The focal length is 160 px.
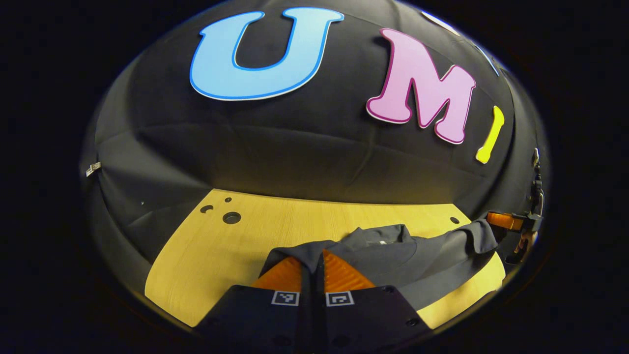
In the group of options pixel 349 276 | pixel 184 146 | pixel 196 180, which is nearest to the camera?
pixel 349 276

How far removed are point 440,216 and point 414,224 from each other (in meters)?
0.180

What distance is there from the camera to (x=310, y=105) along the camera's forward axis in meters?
0.289

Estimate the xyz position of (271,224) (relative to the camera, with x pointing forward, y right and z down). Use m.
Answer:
(0.401, -0.114, 0.135)

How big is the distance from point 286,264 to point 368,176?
38.1 cm

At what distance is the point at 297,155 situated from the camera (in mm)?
380

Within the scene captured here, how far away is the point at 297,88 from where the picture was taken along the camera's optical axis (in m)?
0.259

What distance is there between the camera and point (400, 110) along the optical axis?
0.926 feet

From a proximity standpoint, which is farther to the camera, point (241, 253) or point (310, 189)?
point (310, 189)

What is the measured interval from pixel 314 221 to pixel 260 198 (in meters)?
0.198

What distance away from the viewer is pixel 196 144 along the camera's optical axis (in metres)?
0.332

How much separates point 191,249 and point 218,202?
21.2 centimetres

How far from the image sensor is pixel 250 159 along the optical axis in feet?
1.262

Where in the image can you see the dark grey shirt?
(393,253)

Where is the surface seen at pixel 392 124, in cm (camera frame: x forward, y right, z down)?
(31.2, 18.3, -14.8)

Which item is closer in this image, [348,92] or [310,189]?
[348,92]

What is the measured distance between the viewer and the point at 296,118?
0.309 metres

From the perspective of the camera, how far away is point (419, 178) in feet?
1.413

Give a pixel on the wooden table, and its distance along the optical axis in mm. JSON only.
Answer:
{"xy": [207, 250], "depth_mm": 264}
